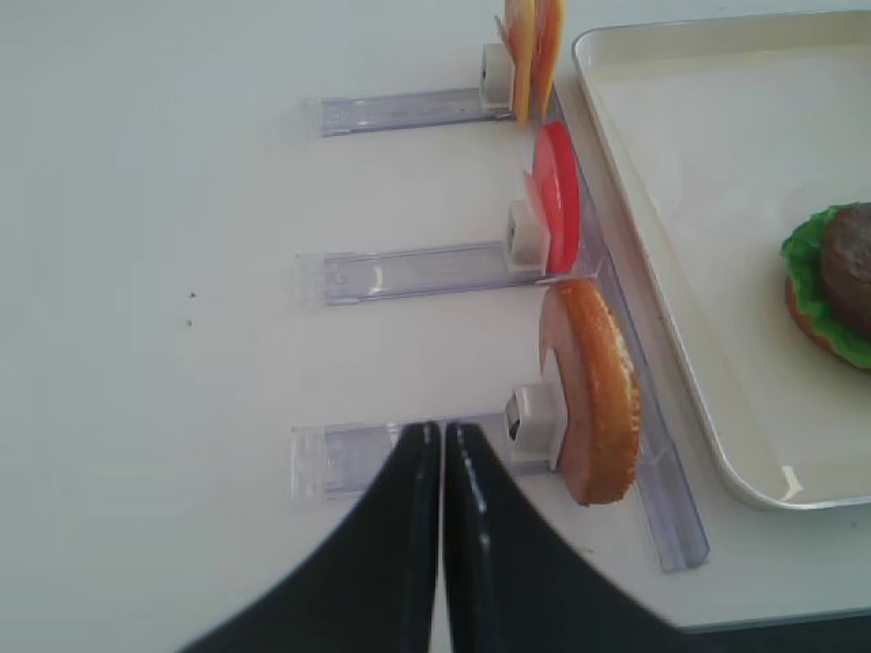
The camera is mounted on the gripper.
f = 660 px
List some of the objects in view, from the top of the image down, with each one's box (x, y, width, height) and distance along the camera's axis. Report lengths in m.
1. orange toy cheese slice: [531, 0, 34, 118]; 0.424 m
2. orange toy cheese slice: [499, 0, 37, 124]; 0.428 m
3. white tray: [574, 12, 297, 497]; 0.460 m
4. red toy tomato slice: [532, 121, 49, 154]; 0.341 m
5. green toy lettuce: [781, 205, 90, 164]; 0.371 m

